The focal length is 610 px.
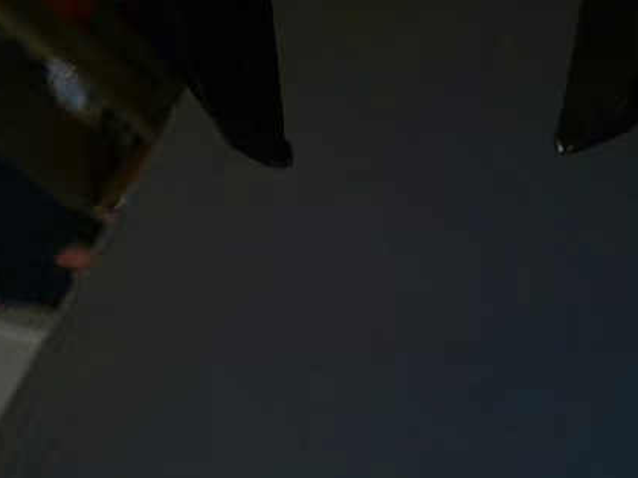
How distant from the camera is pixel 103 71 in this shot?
3.271ft

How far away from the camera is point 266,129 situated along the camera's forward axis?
0.096m

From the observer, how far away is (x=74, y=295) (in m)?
0.211

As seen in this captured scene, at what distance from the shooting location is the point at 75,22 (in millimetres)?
983

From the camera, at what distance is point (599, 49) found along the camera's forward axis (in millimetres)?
89

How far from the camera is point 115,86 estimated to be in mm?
1004
